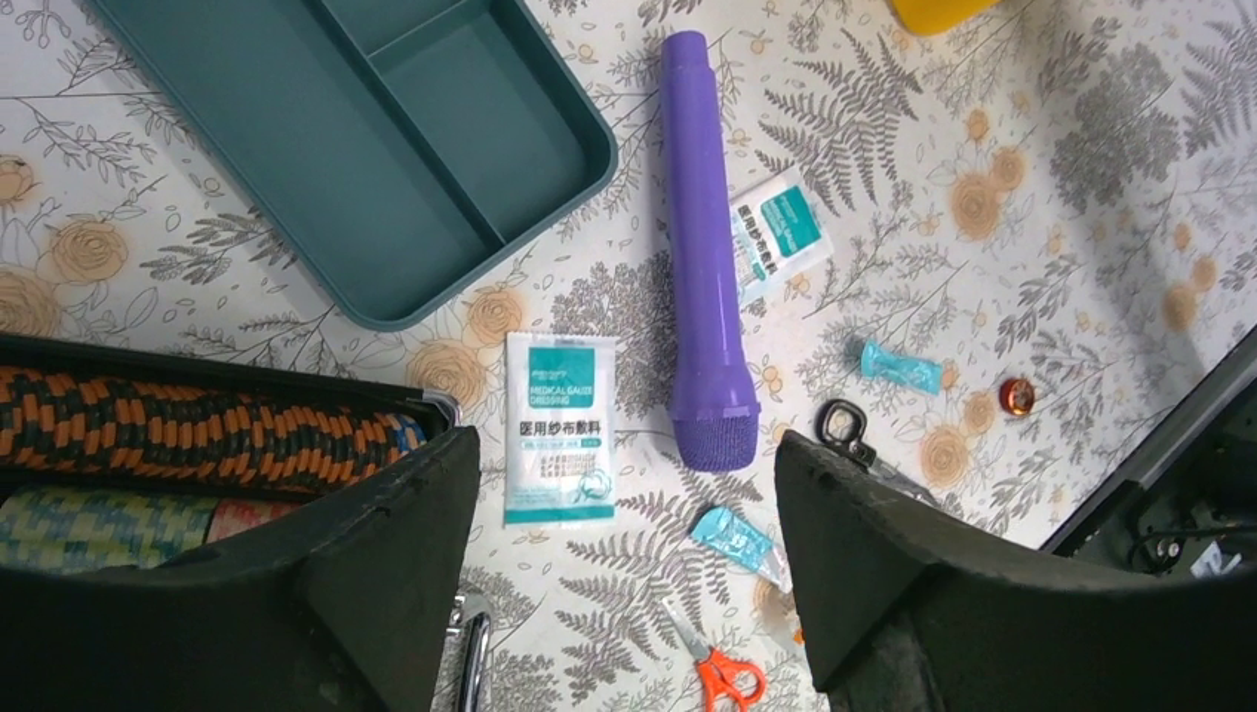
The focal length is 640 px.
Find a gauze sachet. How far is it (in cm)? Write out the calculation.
Location: (561, 367)
Endpoints: (559, 521), (561, 336)
Apparent span = √((561 - 559)² + (521 - 336)²) = 185 px
Physical span ≈ 9.9 cm
Depth = focal length × physical span / apparent span = 640 × 9.9 / 185 = 34.2 cm
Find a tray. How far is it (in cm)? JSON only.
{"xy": [395, 114], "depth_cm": 30.9}
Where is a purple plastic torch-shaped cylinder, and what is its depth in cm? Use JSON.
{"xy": [713, 389], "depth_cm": 32.6}
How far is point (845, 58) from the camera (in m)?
0.399
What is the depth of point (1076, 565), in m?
0.074
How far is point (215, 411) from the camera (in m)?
0.259
